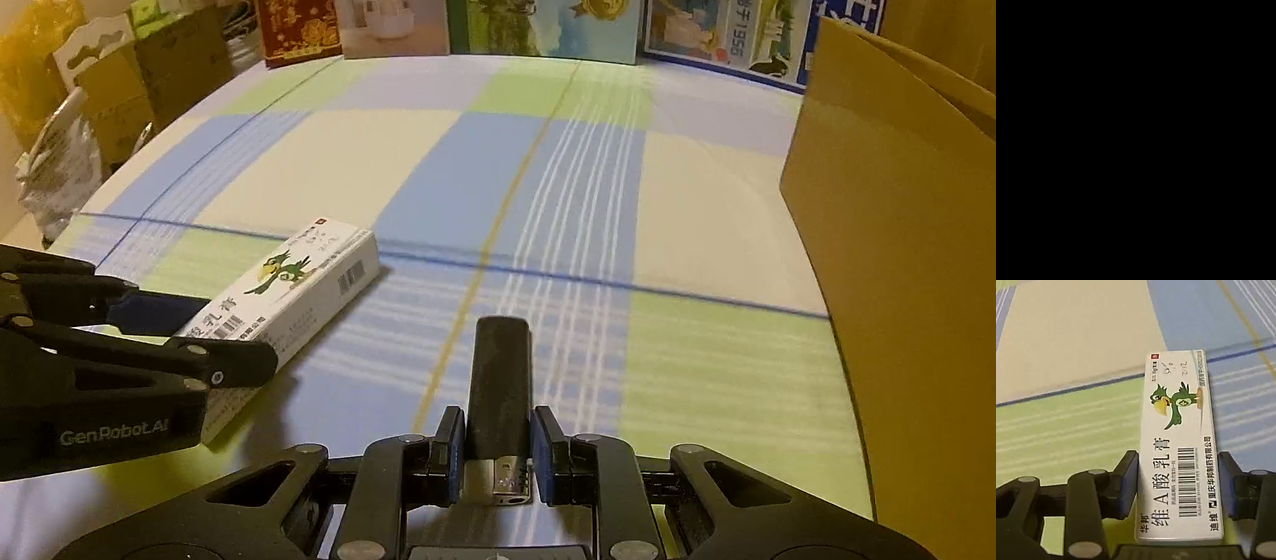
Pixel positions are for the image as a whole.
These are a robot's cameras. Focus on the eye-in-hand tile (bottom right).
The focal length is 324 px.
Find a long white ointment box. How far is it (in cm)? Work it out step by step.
Pixel: (1180, 443)
Edges: (1140, 447), (1215, 446)
Size in the image = √((1215 − 1140)² + (447 − 446)²) = 75 px
Actual size ≈ 4.0 cm
Depth = focal length × actual size ÷ size in the image = 324 × 4.0 ÷ 75 = 17.3 cm
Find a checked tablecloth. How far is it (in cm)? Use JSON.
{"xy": [1068, 323], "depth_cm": 27.2}
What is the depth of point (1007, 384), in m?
0.227
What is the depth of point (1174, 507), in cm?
14.8
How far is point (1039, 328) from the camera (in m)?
0.269
